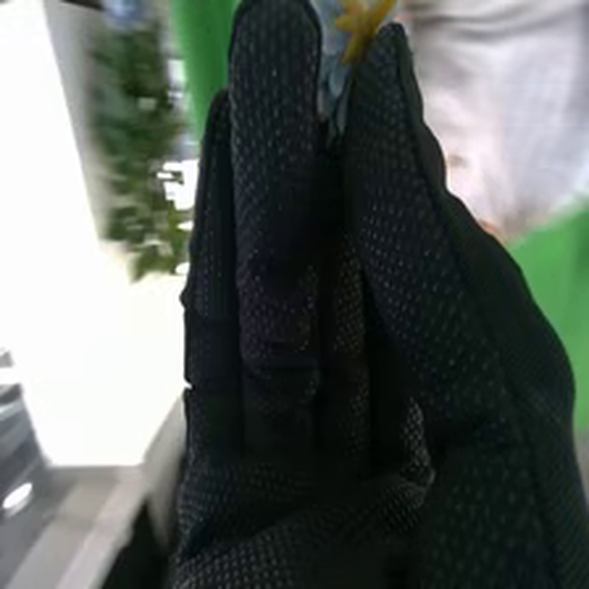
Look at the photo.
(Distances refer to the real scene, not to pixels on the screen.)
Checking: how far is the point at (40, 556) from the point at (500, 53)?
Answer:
around 312.2 cm
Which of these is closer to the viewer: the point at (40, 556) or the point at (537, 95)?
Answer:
the point at (537, 95)
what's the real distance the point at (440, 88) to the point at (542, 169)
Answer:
around 24.3 cm
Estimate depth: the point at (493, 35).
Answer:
around 53.0 cm
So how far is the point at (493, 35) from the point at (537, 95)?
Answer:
around 12.2 cm
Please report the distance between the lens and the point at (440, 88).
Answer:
around 56.4 cm
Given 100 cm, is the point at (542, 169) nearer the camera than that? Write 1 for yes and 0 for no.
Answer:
1
